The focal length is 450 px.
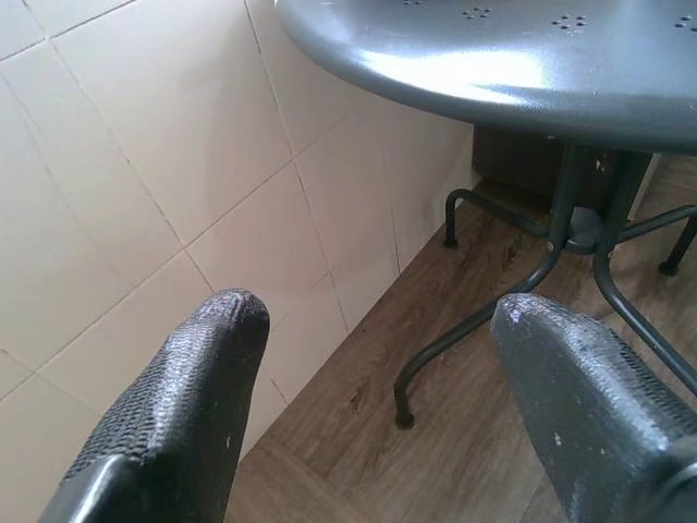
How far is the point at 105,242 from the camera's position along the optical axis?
0.440 m

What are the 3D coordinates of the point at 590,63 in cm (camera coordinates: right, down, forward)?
(10.9, -9.0, 19.9)

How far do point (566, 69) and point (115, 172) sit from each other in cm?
39.1

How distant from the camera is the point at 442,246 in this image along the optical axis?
39.99 inches

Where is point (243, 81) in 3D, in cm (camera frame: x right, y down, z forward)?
(-11.9, -20.4, 49.4)

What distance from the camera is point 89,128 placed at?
1.270 feet

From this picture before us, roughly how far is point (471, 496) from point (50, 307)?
63.2 centimetres

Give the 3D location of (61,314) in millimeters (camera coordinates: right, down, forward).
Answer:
(-284, 51, 434)

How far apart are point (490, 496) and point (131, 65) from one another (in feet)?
2.418

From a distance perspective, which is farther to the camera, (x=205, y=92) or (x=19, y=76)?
(x=205, y=92)

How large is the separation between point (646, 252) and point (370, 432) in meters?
0.671

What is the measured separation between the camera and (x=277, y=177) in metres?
0.589

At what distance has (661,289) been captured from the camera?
33.42 inches

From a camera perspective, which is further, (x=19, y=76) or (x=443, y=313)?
(x=443, y=313)

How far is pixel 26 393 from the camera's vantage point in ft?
1.445

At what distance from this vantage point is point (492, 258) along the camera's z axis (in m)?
0.971

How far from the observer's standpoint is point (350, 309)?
882mm

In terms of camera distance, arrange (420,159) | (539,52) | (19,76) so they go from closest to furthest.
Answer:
(539,52) < (19,76) < (420,159)

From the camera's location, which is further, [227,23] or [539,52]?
[227,23]

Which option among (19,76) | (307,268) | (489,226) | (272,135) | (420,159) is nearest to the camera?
(19,76)

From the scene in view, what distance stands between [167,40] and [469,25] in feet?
0.983

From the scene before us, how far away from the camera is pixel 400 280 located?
3.198 feet

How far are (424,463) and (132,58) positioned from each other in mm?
695
